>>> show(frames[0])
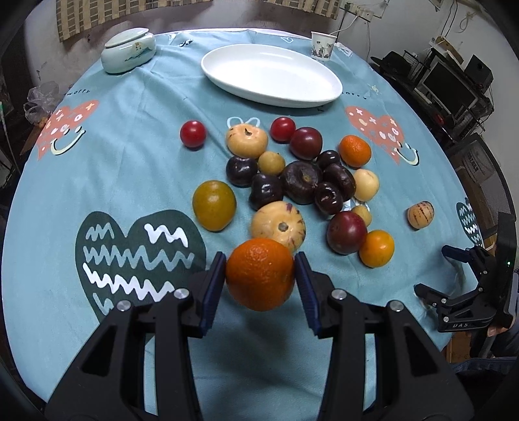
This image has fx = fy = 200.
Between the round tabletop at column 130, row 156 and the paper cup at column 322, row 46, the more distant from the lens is the paper cup.
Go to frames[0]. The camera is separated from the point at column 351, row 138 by twenty-three centimetres.
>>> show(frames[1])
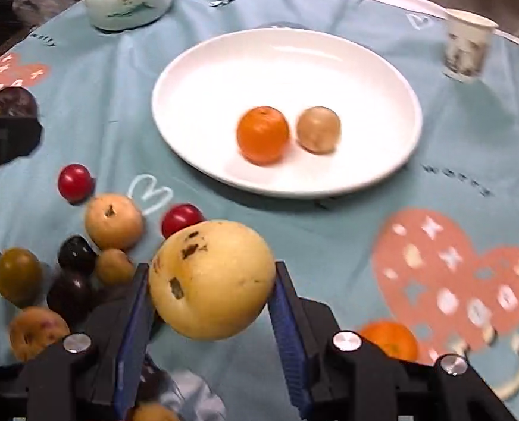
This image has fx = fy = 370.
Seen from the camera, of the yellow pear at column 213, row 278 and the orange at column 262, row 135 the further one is the orange.
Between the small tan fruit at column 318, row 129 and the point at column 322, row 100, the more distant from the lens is the point at column 322, row 100.
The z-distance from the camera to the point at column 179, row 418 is nineteen centimetres.
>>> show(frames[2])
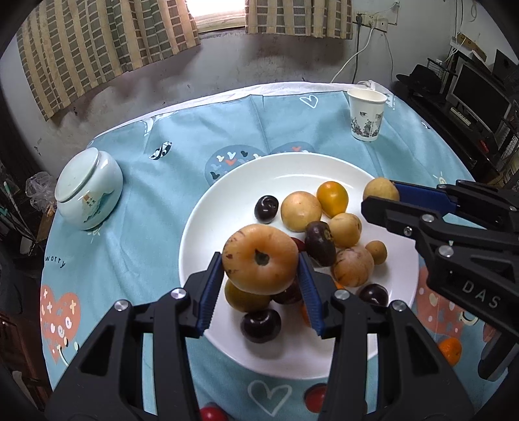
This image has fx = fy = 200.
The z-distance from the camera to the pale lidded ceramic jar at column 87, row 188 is twenty centimetres.
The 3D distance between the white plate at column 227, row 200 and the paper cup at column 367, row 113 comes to twenty-six centimetres.
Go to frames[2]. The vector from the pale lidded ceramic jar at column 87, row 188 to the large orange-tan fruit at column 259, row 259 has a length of twenty-six centimetres.
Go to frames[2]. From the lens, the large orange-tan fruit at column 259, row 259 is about eleven centimetres away.
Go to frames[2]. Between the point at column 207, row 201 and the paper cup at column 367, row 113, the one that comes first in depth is the point at column 207, row 201.
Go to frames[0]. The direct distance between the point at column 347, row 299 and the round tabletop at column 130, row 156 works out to twenty-four centimetres.
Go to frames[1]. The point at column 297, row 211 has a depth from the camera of twenty-eight centimetres.
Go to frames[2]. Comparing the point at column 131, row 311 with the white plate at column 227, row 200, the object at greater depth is the white plate at column 227, row 200.
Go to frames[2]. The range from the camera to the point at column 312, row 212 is twenty centimetres.
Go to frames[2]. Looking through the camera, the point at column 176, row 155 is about thirty centimetres away.
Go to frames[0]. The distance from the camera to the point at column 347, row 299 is seven centimetres.
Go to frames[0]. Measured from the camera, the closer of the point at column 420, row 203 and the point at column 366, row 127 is the point at column 420, row 203.
